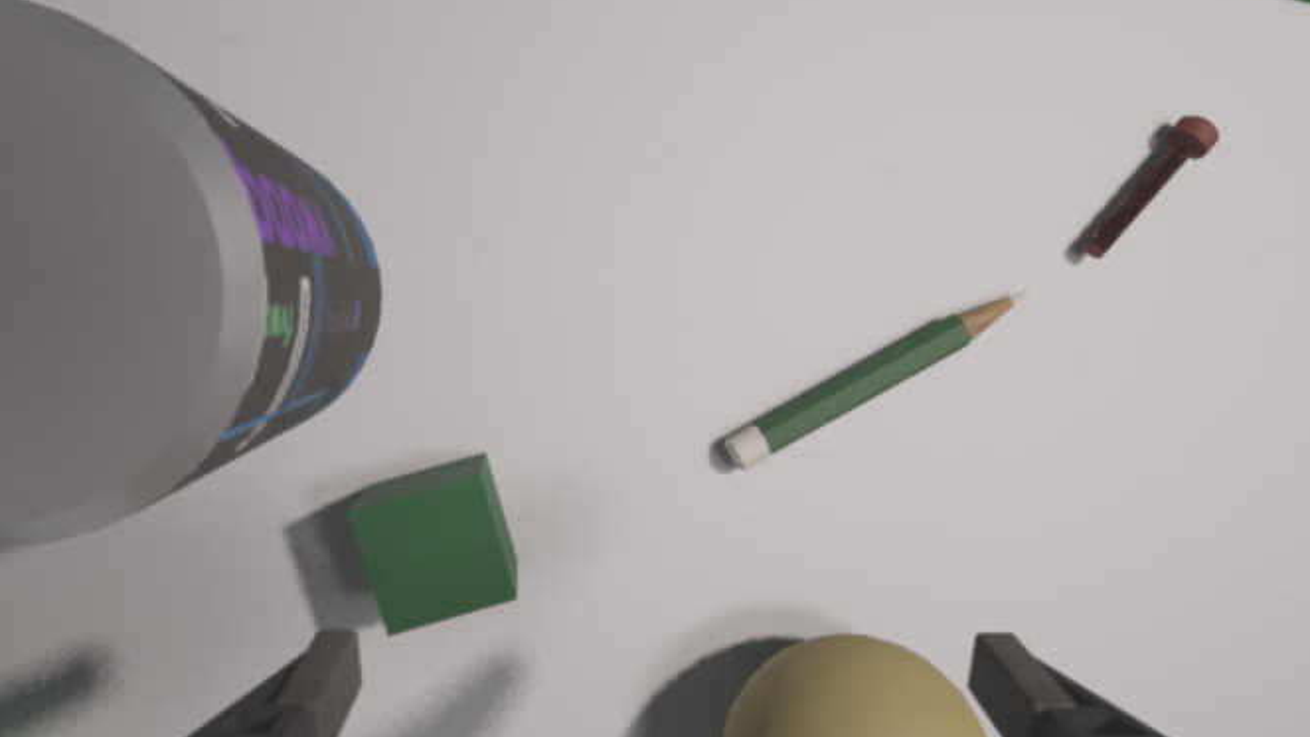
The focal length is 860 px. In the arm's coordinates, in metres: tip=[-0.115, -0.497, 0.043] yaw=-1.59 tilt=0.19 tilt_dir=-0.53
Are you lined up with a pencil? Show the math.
Pencil: at (862, 384)
Spot straight below the gripper: (602, 498)
Offset right in the image ≈ 0.069 m
Offset up in the image ≈ 0.032 m
Image right, in the arm's axes = (cos(yaw), sin(yaw)) = (cos(-1.59), sin(-1.59)) = (-0.019, -1.000)
Image up, in the arm's axes = (-sin(yaw), cos(yaw)) = (1.000, -0.019)
Move = offset right · image right + offset up · image up = 0.069 · (-0.019, -1.000) + 0.032 · (1.000, -0.019) = (0.031, -0.070) m
New position = tip + move = (-0.115, -0.497) + (0.031, -0.070) = (-0.084, -0.567) m
Length of the move = √(0.031² + (-0.070)²) = 0.077 m
Lined up (within 0.02 m)? 0.077 ≥ 0.02, so no
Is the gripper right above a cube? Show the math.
Cube: at (435, 544)
Spot straight below the gripper: (602, 498)
Offset right in the image ≈ -0.042 m
Offset up in the image ≈ -0.003 m
Image right, in the arm's axes = (cos(yaw), sin(yaw)) = (cos(-1.59), sin(-1.59)) = (-0.019, -1.000)
Image up, in the arm's axes = (-sin(yaw), cos(yaw)) = (1.000, -0.019)
Move = offset right · image right + offset up · image up = -0.042 · (-0.019, -1.000) + (-0.003) · (1.000, -0.019) = (-0.002, 0.042) m
New position = tip + move = (-0.115, -0.497) + (-0.002, 0.042) = (-0.117, -0.455) m
Length of the move = √((-0.002)² + 0.042²) = 0.042 m
Lined up (within 0.02 m)? 0.042 ≥ 0.02, so no
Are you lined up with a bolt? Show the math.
Bolt: at (1182, 147)
Spot straight below the gripper: (602, 498)
Offset right in the image ≈ 0.156 m
Offset up in the image ≈ 0.096 m
Image right, in the arm's axes = (cos(yaw), sin(yaw)) = (cos(-1.59), sin(-1.59)) = (-0.019, -1.000)
Image up, in the arm's axes = (-sin(yaw), cos(yaw)) = (1.000, -0.019)
Move = offset right · image right + offset up · image up = 0.156 · (-0.019, -1.000) + 0.096 · (1.000, -0.019) = (0.093, -0.158) m
New position = tip + move = (-0.115, -0.497) + (0.093, -0.158) = (-0.022, -0.655) m
Length of the move = √(0.093² + (-0.158)²) = 0.183 m
Lined up (within 0.02 m)? 0.183 ≥ 0.02, so no
